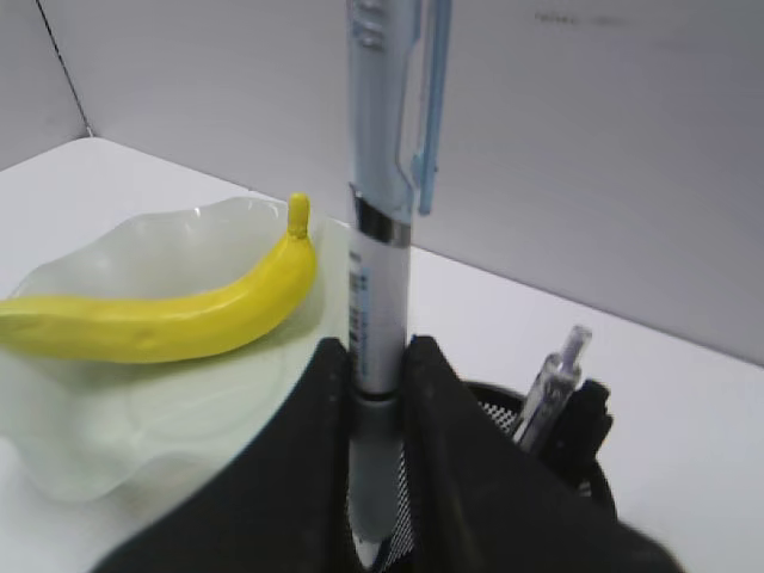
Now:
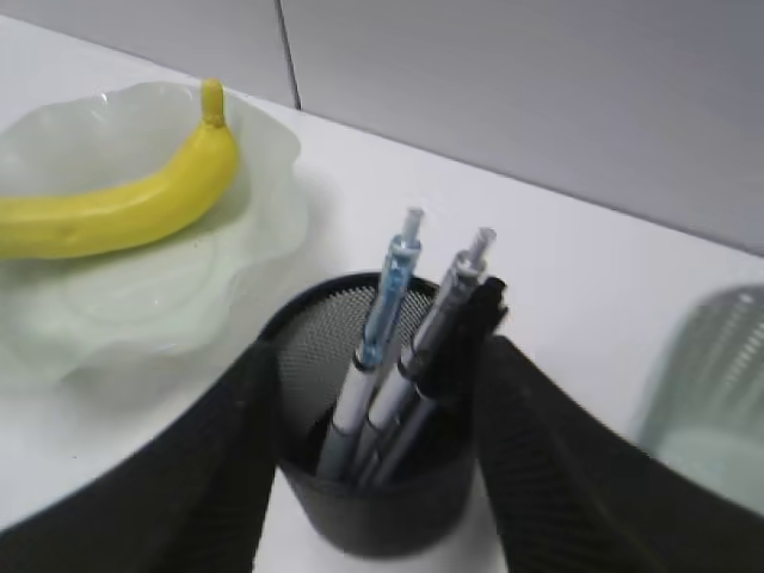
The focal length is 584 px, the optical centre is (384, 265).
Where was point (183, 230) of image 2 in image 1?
[254, 342]
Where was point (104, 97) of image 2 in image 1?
[197, 210]
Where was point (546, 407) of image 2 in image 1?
on the gripper
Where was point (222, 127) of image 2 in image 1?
[304, 238]
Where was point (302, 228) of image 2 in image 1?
hidden
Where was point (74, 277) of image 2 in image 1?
[141, 384]
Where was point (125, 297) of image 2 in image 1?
[189, 408]
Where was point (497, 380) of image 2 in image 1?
on the gripper
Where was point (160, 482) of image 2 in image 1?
on the gripper
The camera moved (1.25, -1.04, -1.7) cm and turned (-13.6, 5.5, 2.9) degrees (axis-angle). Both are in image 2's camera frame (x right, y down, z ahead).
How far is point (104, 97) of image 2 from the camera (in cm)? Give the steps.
Match in image 1: (197, 210)
Lens distortion: small
Corrected for the turn = (197, 210) rotated by (13.6, -5.5, -2.9) degrees = (115, 71)
Disparity in y = 71 - 97 = -26 px
Pixels from centre = 71 - 265 = -194 px
Depth = (focal length × move down - pixels from centre × move ahead) / disparity = (584 × (-1.04) - (-194) × (-1.7)) / (-26) = (-607.36 - 329.8) / (-26) = -937.16 / (-26) = 36.0 cm
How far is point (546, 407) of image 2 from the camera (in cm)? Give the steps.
Match in image 1: it moves with the camera, so can't triangulate
Depth ≈ 9.1 cm
